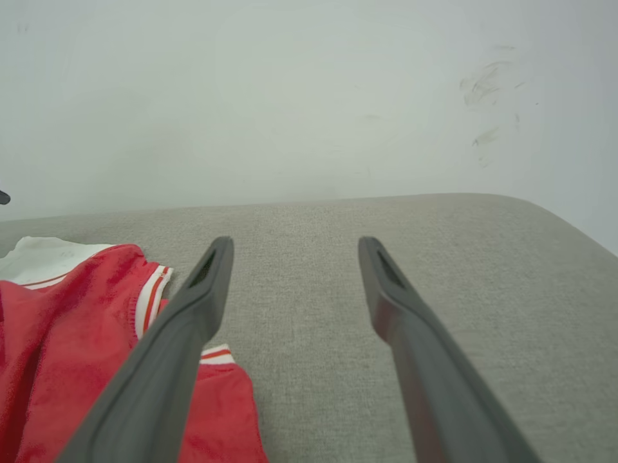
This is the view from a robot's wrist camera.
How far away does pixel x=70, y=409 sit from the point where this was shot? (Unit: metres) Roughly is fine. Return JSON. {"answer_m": 0.14}
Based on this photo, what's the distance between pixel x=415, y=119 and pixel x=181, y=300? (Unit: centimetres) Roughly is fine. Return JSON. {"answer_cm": 56}
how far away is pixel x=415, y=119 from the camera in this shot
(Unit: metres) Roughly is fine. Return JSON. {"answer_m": 0.55}
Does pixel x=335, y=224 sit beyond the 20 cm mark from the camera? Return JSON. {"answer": true}
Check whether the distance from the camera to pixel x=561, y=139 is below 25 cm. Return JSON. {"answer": false}
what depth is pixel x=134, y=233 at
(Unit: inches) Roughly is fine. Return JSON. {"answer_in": 14}
